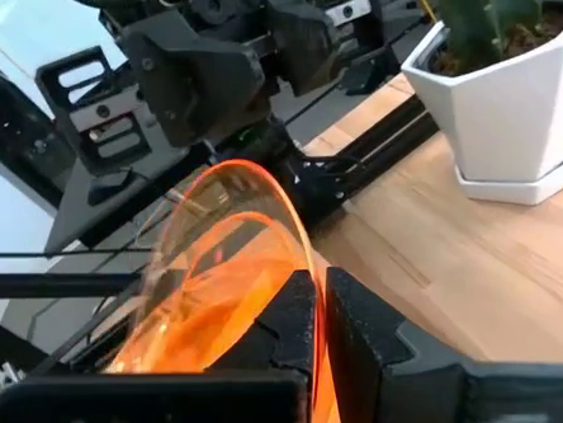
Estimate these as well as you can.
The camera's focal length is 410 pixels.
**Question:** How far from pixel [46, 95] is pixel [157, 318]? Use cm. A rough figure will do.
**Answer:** 12

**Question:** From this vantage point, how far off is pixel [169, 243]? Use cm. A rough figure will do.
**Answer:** 22

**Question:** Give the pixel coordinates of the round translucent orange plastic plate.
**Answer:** [216, 286]

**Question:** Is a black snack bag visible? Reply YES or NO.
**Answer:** NO

